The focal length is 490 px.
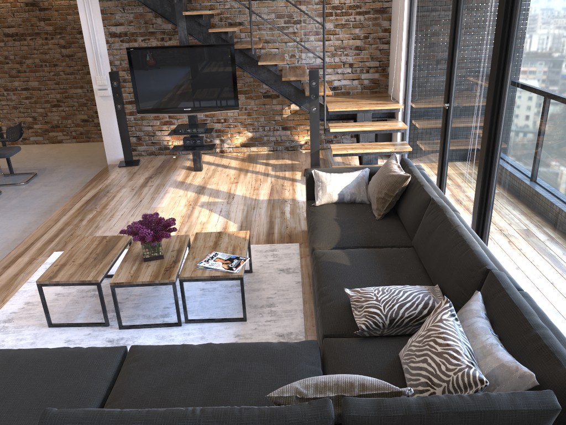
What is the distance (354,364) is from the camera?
2206mm

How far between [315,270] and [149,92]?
357 cm

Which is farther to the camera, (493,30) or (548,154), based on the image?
(493,30)

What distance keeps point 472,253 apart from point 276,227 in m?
2.28

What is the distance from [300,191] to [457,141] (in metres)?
1.80

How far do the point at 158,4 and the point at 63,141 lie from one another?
3964 millimetres

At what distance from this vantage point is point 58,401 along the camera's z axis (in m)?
2.08

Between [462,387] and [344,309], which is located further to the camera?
[344,309]

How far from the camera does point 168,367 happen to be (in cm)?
223

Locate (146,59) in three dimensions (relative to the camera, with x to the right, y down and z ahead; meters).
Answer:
(-1.53, -1.80, 5.49)

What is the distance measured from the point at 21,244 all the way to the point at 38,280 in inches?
72.5

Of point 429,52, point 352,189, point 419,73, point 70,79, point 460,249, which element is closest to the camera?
point 460,249

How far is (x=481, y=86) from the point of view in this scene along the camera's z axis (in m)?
3.63

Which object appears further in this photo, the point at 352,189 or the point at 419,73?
the point at 419,73

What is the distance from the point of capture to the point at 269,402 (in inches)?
79.6

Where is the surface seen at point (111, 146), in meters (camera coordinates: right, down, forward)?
(-2.40, -1.03, 6.88)

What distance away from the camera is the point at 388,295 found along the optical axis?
8.11 ft

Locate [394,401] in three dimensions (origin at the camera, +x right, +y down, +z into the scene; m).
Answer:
(0.36, 0.58, 1.58)

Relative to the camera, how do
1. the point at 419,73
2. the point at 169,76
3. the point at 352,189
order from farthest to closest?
the point at 169,76 → the point at 419,73 → the point at 352,189

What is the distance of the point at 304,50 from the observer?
5.44m

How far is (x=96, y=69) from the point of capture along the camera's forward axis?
21.2ft

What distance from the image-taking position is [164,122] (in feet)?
22.1

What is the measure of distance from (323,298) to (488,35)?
2248mm
